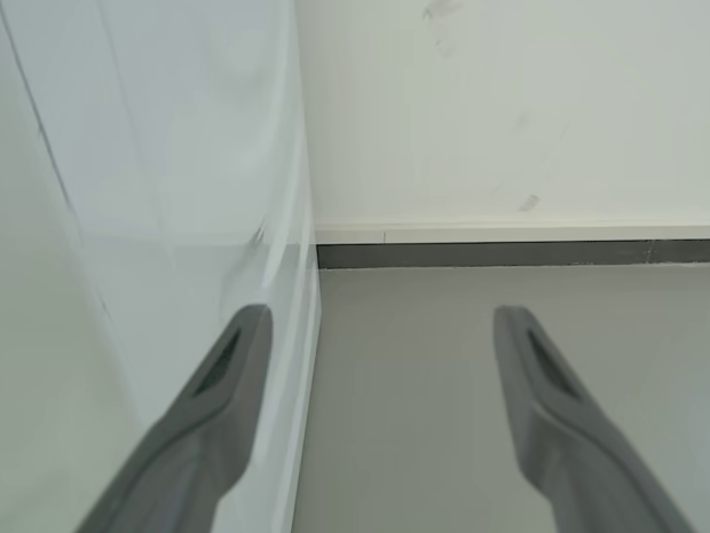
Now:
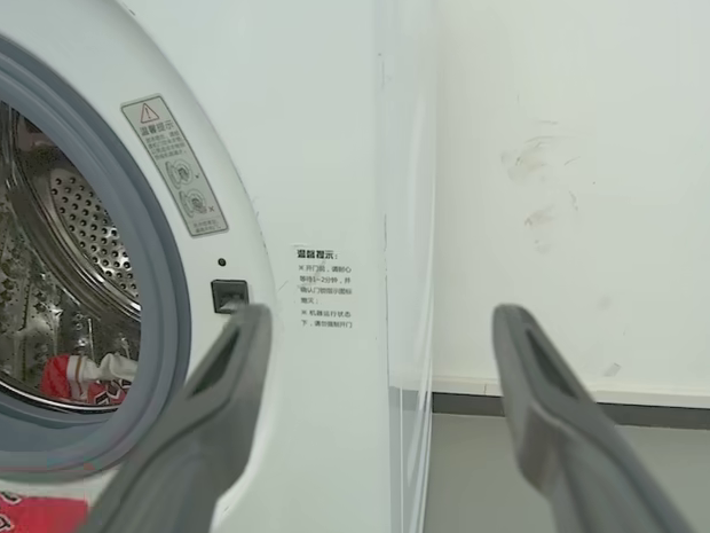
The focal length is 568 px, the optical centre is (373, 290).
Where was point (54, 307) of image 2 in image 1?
out of view
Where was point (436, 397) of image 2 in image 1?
[324, 249]
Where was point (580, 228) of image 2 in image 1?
[489, 19]
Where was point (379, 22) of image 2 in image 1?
out of view
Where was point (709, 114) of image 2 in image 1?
out of view
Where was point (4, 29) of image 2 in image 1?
out of view
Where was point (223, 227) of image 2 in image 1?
out of view
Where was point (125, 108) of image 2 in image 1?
out of view
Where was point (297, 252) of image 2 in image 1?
out of view
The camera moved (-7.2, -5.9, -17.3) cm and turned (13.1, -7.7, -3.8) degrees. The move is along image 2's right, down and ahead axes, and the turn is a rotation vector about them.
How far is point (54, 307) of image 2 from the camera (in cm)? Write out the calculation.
In image 1: out of view, so can't triangulate
Depth by eye ≈ 74.4 cm
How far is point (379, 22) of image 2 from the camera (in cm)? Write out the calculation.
In image 1: out of view, so can't triangulate
Depth by eye ≈ 26.1 cm
